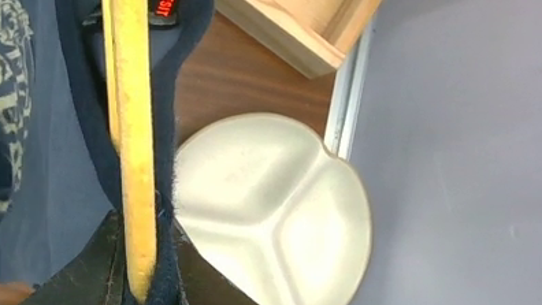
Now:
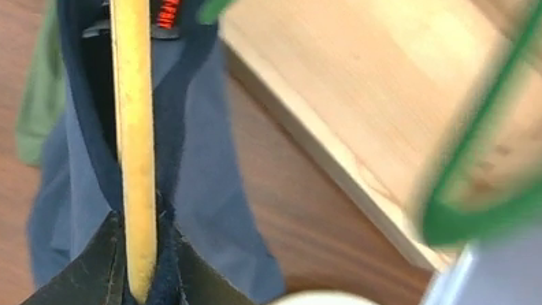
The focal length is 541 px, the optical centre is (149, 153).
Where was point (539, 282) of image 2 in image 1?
[423, 60]
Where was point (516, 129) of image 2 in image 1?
out of view
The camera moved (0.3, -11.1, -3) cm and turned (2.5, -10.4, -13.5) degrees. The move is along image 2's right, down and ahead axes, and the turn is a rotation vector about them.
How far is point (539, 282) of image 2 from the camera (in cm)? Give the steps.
Match in image 1: (423, 60)
Lens distortion: too large to triangulate
Estimated depth ≈ 48.0 cm
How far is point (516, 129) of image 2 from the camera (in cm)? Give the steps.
Match in image 1: out of view, so can't triangulate
Estimated depth ≈ 52.5 cm
